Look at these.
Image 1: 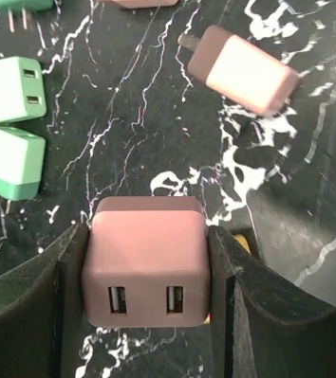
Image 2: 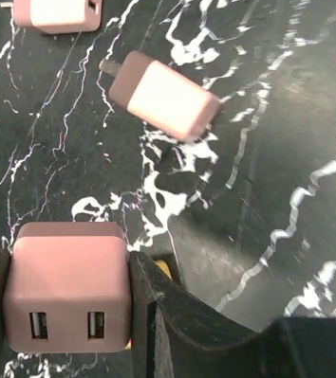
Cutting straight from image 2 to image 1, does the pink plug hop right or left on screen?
right
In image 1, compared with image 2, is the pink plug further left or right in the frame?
right
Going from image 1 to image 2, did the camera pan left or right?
right
